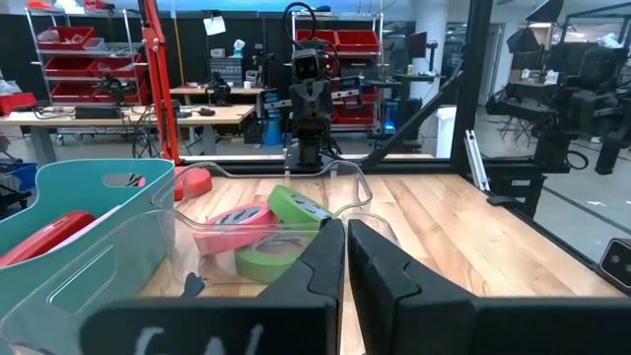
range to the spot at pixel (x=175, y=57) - 4.4 m
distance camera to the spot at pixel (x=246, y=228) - 0.4 m
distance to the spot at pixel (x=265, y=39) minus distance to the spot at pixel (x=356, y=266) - 4.4 m
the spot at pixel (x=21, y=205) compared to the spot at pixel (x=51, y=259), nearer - the spot at pixel (x=51, y=259)
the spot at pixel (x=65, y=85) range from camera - 4.4 m
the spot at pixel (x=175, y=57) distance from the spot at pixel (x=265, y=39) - 1.3 m
